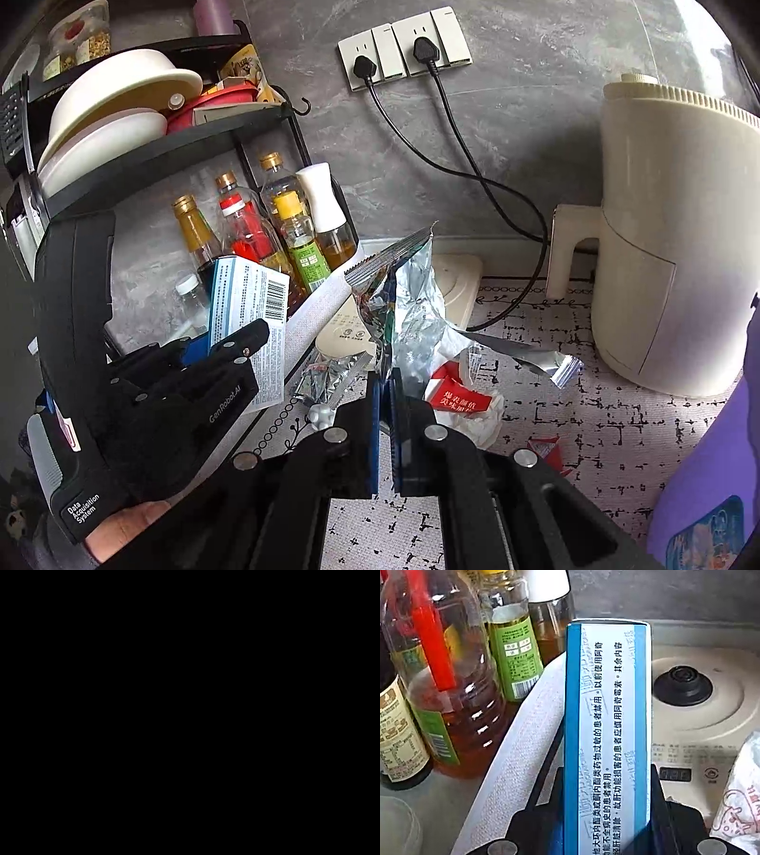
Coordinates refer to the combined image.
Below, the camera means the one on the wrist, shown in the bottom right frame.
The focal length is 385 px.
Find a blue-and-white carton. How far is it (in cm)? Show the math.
Location: (607, 781)
Endpoints: (564, 806), (650, 807)
Size in the image = √((650 - 564)² + (807 - 806)²) = 86 px
True size ≈ 2.1 cm
Depth = focal length × true size / size in the image = 385 × 2.1 / 86 = 9.4 cm
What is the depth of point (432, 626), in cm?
24.5
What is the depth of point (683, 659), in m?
0.400
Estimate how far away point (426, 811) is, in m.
0.290
